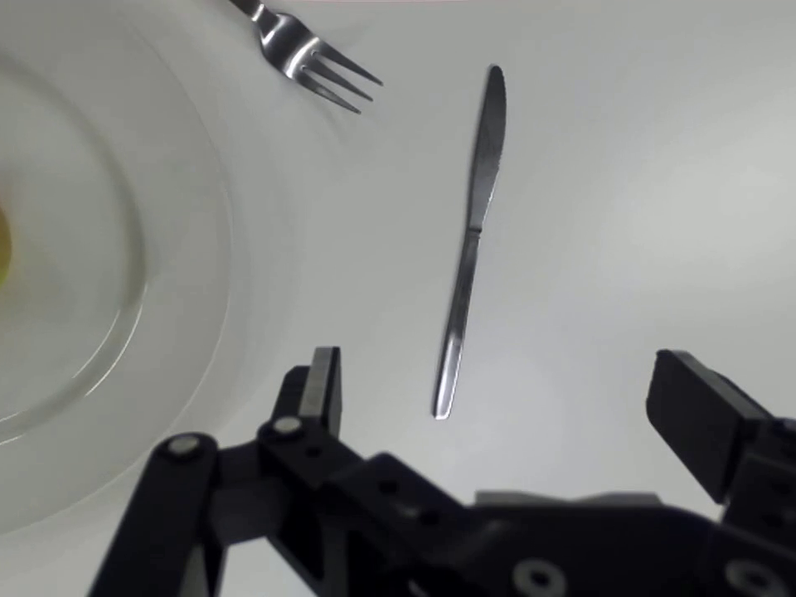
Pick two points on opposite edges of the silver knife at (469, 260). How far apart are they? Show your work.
True span ≈ 20.9 cm
Endpoints: (443, 418), (501, 69)
Apparent span = sqrt((501 - 443)^2 + (418 - 69)^2) = 354 px
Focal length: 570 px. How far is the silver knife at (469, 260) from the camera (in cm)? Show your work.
Distance = focal length * true span / apparent span = 570 * 20.9 / 354 = 33.7 cm
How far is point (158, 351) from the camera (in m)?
0.266
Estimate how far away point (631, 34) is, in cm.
34.4
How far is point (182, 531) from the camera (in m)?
0.085
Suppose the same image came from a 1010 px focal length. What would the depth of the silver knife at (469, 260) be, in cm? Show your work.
Distance = focal length * true span / apparent span = 1010 * 20.9 / 354 = 59.6 cm
